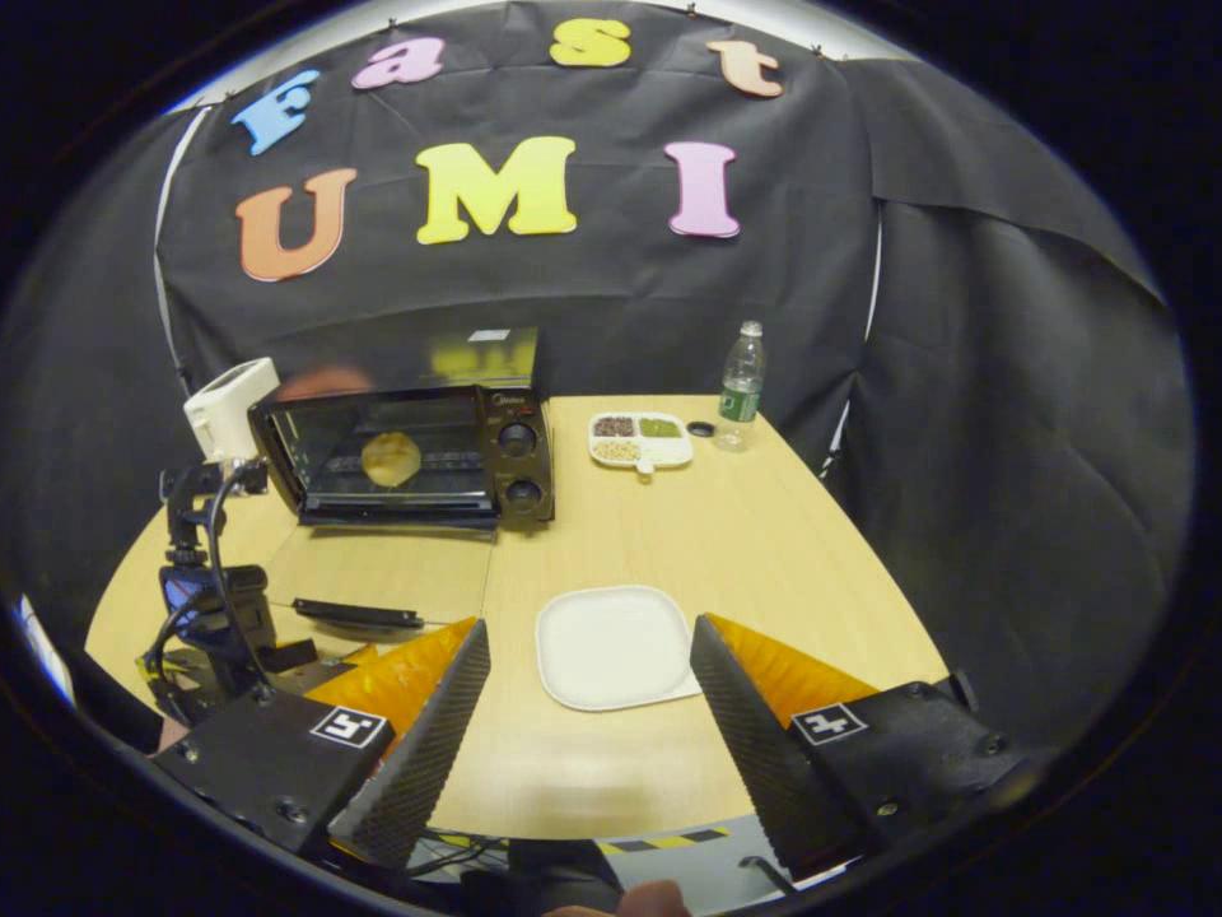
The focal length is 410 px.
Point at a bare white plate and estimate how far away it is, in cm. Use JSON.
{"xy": [616, 646], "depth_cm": 33.9}
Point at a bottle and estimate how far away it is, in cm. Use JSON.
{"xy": [741, 382], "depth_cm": 56.0}
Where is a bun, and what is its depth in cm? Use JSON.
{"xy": [391, 459], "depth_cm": 46.4}
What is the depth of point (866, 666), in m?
0.28
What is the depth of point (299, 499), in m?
0.42
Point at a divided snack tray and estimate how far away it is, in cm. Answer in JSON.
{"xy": [640, 440], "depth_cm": 62.0}
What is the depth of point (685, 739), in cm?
25.2
